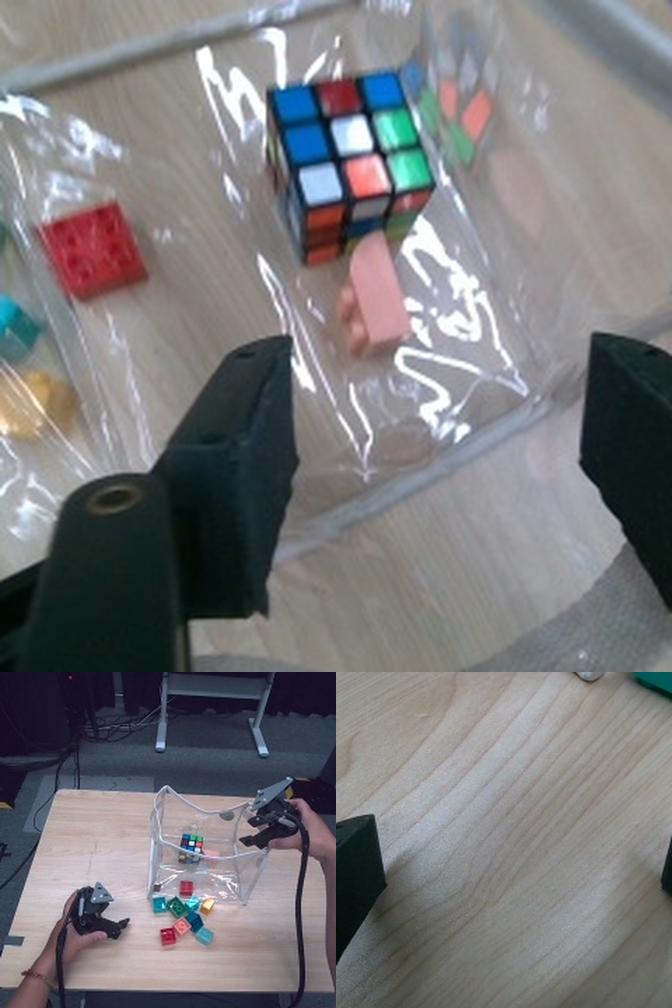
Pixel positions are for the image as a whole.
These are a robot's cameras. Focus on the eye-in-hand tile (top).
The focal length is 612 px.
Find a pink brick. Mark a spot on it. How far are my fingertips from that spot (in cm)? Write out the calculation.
Where the fingertips would meet: pixel (436, 372), depth ~ 11.2 cm
Pink brick: pixel (376, 298), depth ~ 25.6 cm
Forward = object depth - fingertip depth = 25.6 - 11.2 = 14.4 cm
Right of the fingertips ~ -1.4 cm
Down from the fingertips ~ -2.3 cm
Distance = sqrt(forward**2 + right**2 + down**2) = sqrt(14.4**2 + (-1.4)**2 + (-2.3)**2) = 14.6 cm
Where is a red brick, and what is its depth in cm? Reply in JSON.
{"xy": [96, 250], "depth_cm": 24.9}
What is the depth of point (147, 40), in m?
0.293
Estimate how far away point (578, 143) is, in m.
0.335
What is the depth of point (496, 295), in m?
0.303
